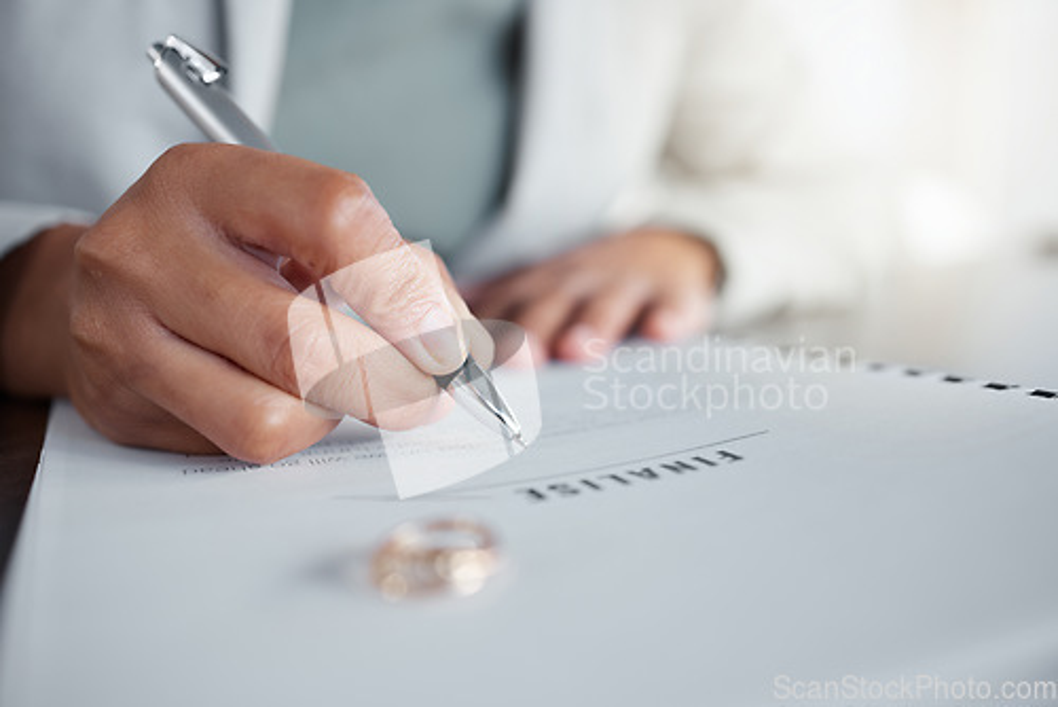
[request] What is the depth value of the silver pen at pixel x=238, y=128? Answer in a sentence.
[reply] From the viewpoint of this photo, the silver pen at pixel x=238, y=128 is 11.7 inches away.
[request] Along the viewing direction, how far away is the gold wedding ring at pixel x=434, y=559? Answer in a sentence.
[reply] The camera is separated from the gold wedding ring at pixel x=434, y=559 by 8.1 inches.
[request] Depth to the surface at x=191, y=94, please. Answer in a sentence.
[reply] The range from the camera to the surface at x=191, y=94 is 11.7 inches.
